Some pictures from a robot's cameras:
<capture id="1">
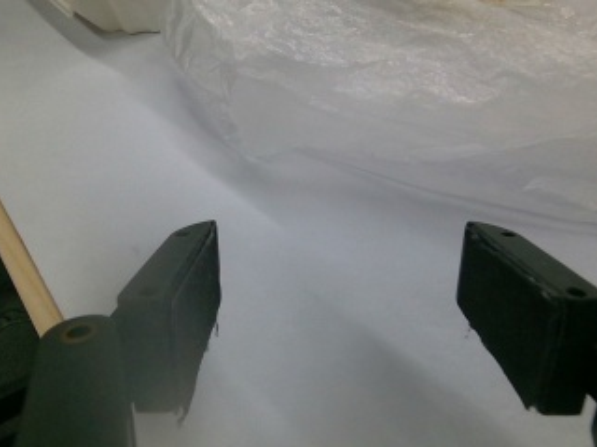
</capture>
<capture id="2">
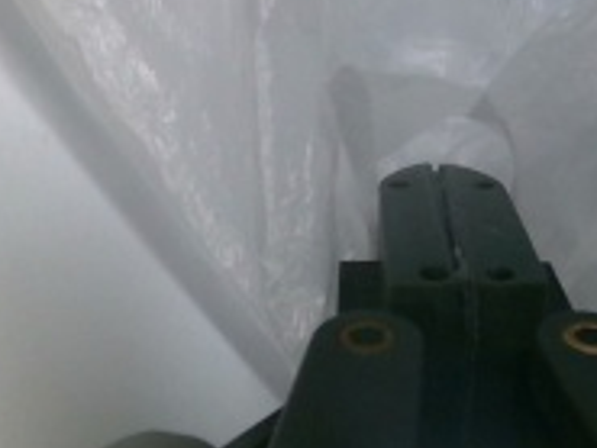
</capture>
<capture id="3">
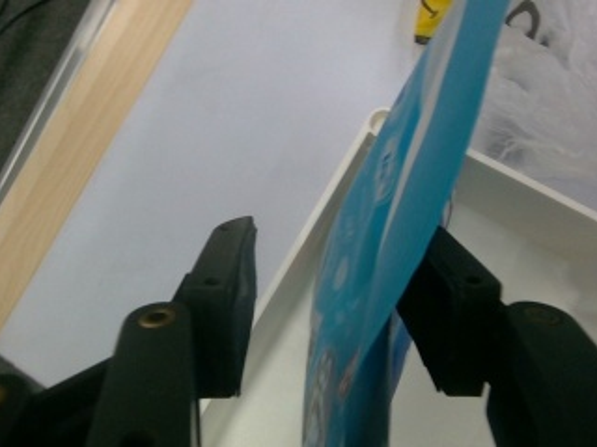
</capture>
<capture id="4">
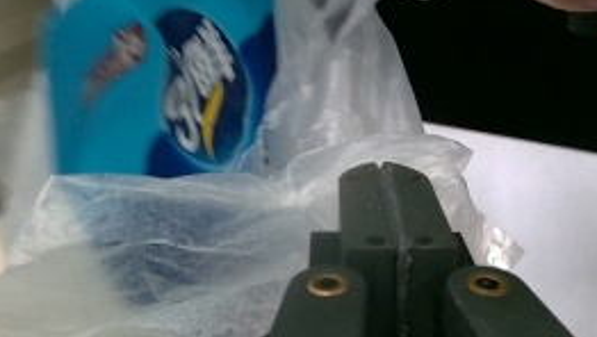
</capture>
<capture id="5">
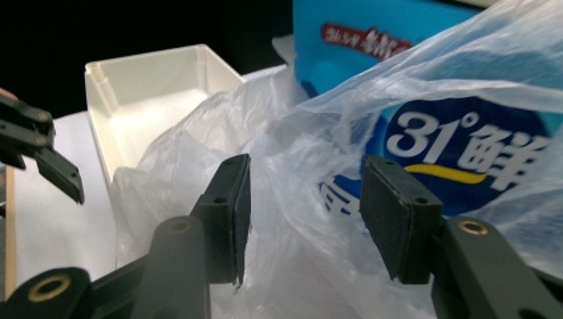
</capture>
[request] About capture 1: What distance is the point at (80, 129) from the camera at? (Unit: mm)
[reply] About 239 mm
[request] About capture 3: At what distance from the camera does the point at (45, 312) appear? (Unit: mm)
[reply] About 328 mm
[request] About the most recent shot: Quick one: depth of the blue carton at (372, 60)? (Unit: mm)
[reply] About 133 mm
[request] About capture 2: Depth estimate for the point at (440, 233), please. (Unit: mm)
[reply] About 91 mm
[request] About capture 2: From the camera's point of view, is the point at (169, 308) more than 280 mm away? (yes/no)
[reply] No
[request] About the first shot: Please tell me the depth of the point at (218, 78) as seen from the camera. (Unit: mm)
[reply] About 168 mm
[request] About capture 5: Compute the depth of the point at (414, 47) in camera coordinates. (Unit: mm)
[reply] About 119 mm
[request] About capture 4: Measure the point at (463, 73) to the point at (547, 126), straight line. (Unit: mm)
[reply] About 220 mm
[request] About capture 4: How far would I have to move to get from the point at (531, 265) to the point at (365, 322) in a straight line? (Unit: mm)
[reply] About 337 mm
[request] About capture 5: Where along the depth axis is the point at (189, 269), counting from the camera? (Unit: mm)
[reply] About 54 mm
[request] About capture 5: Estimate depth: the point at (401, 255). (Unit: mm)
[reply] About 73 mm
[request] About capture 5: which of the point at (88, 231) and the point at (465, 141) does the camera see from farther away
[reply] The point at (88, 231)
